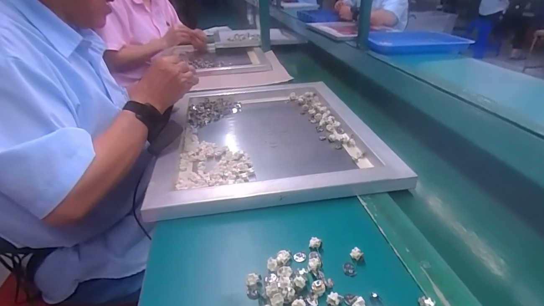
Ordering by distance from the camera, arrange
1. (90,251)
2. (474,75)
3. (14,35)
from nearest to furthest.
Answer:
(14,35), (90,251), (474,75)

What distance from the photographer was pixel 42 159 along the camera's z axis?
42.0 cm

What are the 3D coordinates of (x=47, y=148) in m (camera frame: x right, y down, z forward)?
(-0.294, -0.006, 0.425)

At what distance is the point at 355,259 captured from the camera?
39.2 centimetres

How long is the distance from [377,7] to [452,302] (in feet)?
6.574

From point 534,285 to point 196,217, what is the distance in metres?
0.467

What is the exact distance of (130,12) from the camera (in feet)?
4.536

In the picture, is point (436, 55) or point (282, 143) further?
point (436, 55)

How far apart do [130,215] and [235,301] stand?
36.8 centimetres

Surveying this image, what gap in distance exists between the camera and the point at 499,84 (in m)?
1.291

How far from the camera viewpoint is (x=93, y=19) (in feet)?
1.864

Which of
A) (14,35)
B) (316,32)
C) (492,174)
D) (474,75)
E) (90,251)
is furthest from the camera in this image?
(316,32)

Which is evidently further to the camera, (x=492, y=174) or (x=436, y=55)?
(x=436, y=55)

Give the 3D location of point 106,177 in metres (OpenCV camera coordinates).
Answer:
(-0.241, 0.035, 0.473)

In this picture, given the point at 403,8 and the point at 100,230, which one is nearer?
the point at 100,230

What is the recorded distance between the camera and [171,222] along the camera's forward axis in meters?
0.472

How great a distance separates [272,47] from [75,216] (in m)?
1.175

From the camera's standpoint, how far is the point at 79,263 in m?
0.583

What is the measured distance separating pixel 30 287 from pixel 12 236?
0.155 metres

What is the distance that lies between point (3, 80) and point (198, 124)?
401mm

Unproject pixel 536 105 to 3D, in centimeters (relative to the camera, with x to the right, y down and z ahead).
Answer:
(106.7, -19.3, 130.5)

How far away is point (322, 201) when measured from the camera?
49.5cm

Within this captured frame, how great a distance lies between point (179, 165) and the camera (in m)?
0.592
